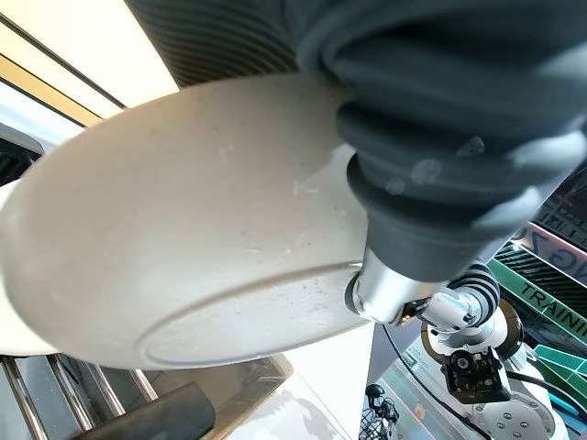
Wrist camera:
In this photo, of the spot at pixel column 372, row 308 and the spot at pixel column 502, row 19, the more distant one is the spot at pixel column 372, row 308.
In this photo, of the spot at pixel column 362, row 70 and the spot at pixel column 389, row 272, the more distant one is the spot at pixel column 389, row 272.
In this photo, of the spot at pixel column 79, row 336 and the spot at pixel column 240, row 68, the more distant one is the spot at pixel column 79, row 336.
The picture puts the spot at pixel column 280, row 123 at a depth of 79mm.
